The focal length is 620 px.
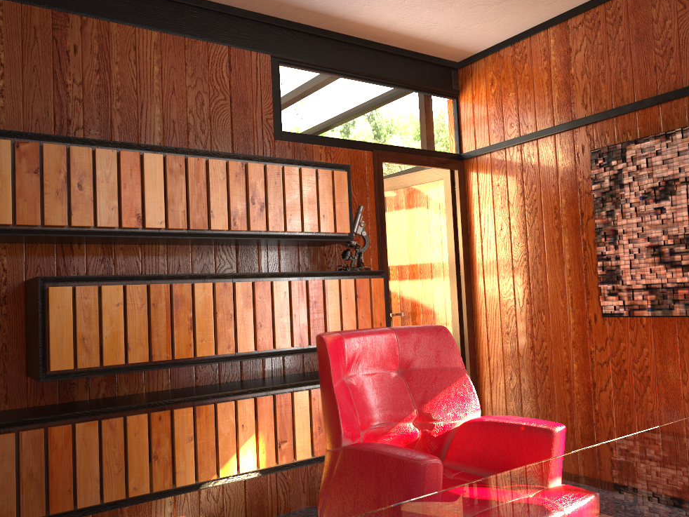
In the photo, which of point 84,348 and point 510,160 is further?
point 510,160

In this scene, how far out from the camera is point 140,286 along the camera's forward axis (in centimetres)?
250

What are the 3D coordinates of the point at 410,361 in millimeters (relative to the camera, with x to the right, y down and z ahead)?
(238, 374, 2258)

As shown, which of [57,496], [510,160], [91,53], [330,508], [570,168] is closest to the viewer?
[330,508]

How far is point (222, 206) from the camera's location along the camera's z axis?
273 cm

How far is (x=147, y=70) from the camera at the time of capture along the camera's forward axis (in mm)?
2911

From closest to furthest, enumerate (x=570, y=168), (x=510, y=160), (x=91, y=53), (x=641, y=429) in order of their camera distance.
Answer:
1. (x=91, y=53)
2. (x=641, y=429)
3. (x=570, y=168)
4. (x=510, y=160)

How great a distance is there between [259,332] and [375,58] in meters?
1.87

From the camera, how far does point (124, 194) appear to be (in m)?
2.49

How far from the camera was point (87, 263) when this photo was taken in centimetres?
269

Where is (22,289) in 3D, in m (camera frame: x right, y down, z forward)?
(-1.32, 0.13, 2.54)

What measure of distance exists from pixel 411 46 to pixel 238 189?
1661 millimetres

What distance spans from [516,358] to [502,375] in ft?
0.53

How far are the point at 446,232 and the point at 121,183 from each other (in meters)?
2.26

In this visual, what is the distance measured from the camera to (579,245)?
3371 millimetres

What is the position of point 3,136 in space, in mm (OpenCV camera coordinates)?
(-1253, -449, 2284)

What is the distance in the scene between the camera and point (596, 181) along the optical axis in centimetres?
323

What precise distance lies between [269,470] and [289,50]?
7.06 ft

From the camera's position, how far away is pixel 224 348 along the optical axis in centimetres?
268

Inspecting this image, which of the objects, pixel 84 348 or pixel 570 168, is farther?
pixel 570 168

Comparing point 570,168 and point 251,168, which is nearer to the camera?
point 251,168

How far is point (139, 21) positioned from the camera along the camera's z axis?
9.52 ft

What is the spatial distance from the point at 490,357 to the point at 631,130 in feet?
5.12
